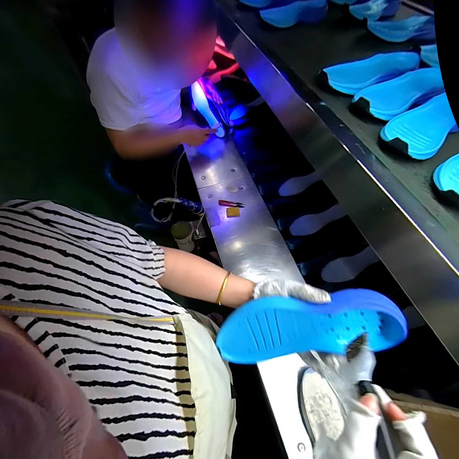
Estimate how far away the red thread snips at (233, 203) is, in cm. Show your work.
Endpoints: (218, 202), (244, 206)
Real size: about 10.4 cm
Size in the image = sqrt((244 - 218)^2 + (206 - 202)^2) = 26 px
Focal length: about 210 px
Distance from the camera = focal length * real size / size in the image = 210 * 10.4 / 26 = 84.0 cm
